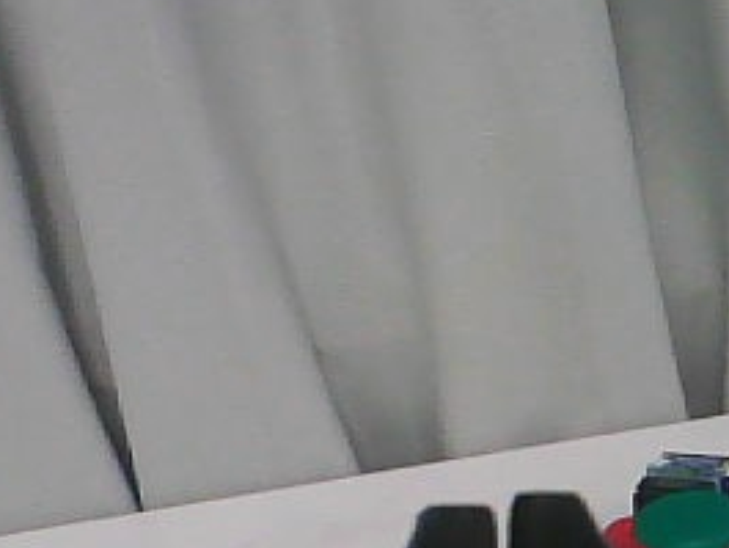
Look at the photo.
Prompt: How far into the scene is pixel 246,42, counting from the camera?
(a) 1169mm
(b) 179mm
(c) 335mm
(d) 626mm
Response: d

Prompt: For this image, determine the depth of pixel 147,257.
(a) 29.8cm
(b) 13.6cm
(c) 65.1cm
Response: c

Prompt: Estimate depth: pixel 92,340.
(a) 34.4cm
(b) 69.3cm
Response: b

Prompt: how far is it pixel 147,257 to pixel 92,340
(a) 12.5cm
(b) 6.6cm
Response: b

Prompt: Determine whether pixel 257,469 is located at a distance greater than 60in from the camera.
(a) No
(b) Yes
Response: a

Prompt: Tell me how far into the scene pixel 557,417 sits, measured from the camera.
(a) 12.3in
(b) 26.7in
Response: b

